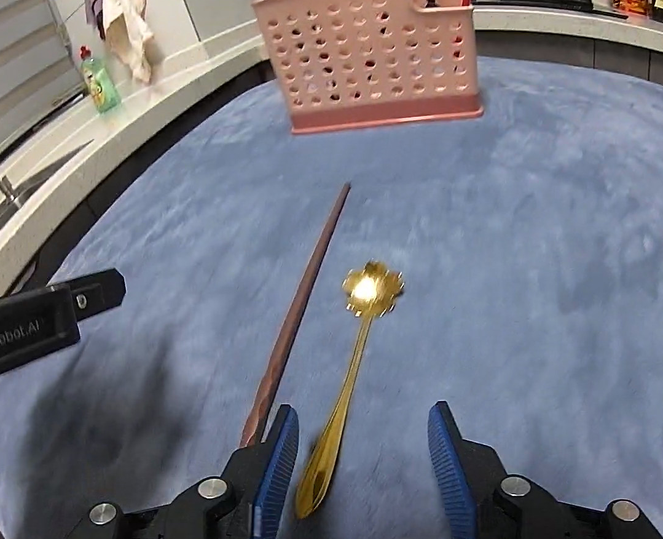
Operator: How far does the point at (45, 413) lie from the point of view of this shot, in inches? Answer in JSON.
Robot: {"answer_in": 7.6}
Operator: Roughly how far is the point at (45, 413) from the point at (239, 282) in the actual scene, in inches? Answer in JSON.
Robot: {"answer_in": 6.7}
Operator: the point at (239, 282) or the point at (417, 69) nearer to camera
Answer in JSON.
Robot: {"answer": "point at (239, 282)"}
Operator: The point at (537, 239) — depth, in inches? Answer in JSON.
Robot: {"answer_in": 7.2}
